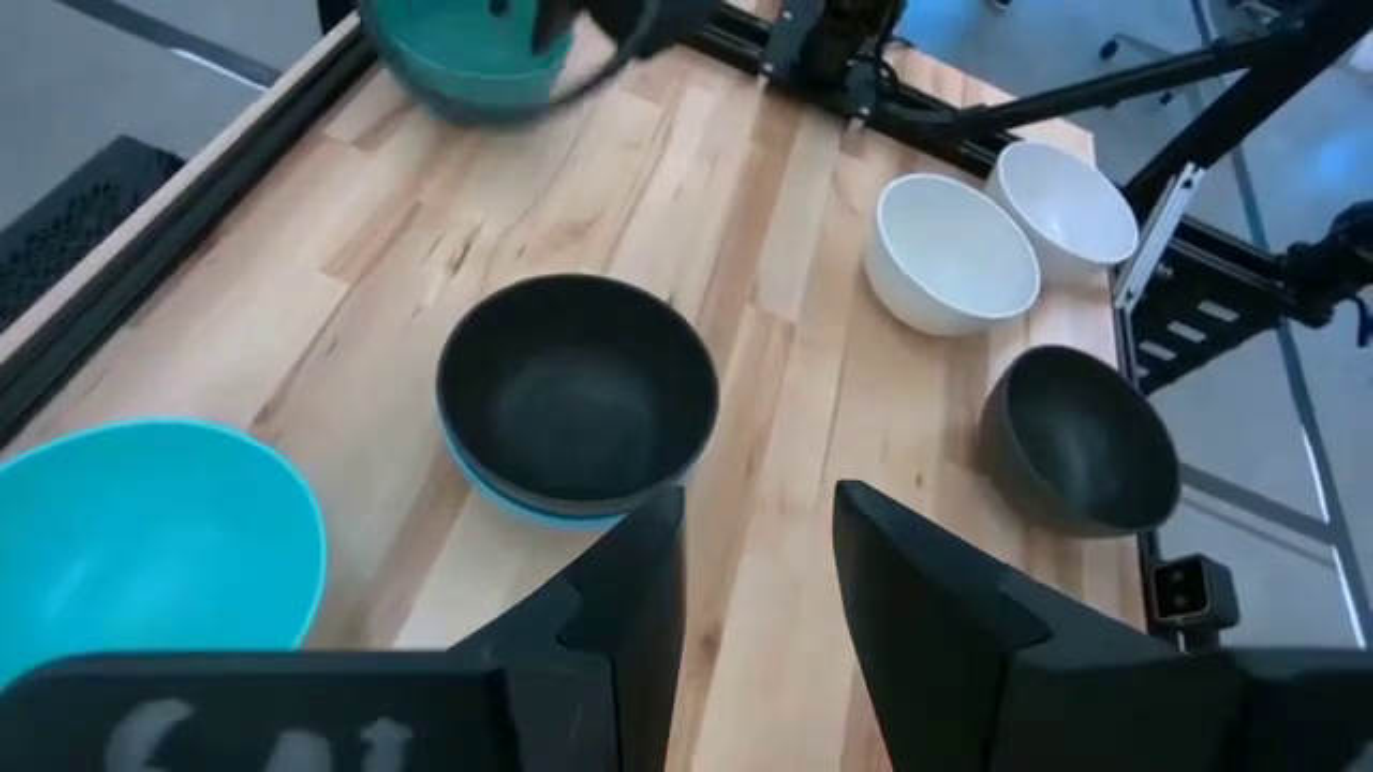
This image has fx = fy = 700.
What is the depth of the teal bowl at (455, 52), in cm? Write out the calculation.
True span ≈ 13.8 cm
Edge pixels: (382, 62), (565, 62)
Apparent span = 565 - 382 = 183 px
Depth = focal length × true span / apparent span = 700 × 13.8 / 183 = 52.8 cm
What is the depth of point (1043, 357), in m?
0.534
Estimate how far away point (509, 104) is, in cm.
54.0
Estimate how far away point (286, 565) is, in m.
0.339
